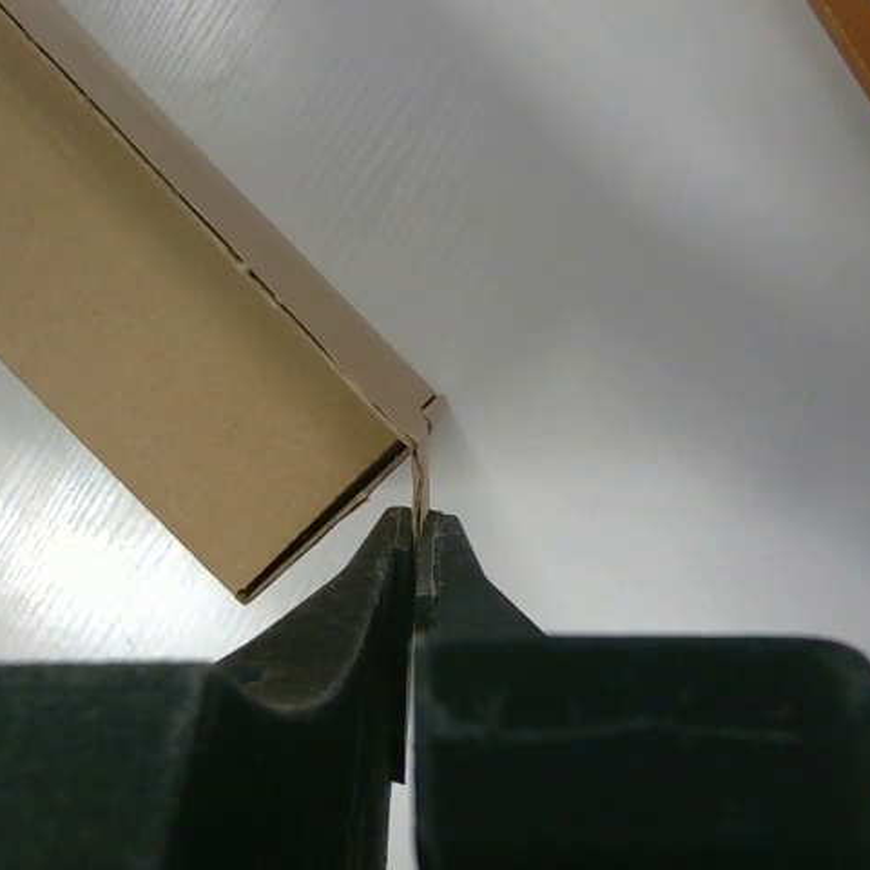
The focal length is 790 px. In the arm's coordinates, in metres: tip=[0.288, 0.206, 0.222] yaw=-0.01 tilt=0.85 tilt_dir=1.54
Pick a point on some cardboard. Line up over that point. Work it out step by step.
Cardboard: at (193, 348)
Spot straight below the gripper: (429, 464)
Offset right in the picture: about -0.052 m
Offset up in the picture: about 0.036 m
Picture right, in the arm's axes = (cos(yaw), sin(yaw)) = (cos(-0.01), sin(-0.01)) = (1.000, -0.010)
Picture up, in the arm's axes = (-sin(yaw), cos(yaw)) = (0.010, 1.000)
Move = offset right * picture right + offset up * picture up = -0.052 * (1.000, -0.010) + 0.036 * (0.010, 1.000) = (-0.052, 0.037) m
Target = tip + move = (0.288, 0.206) + (-0.052, 0.037) = (0.236, 0.243) m
Distance to move = sqrt((-0.052)^2 + 0.037^2) = 0.064 m
Lined up already (within 0.02 m)? 0.064 >= 0.02, so no
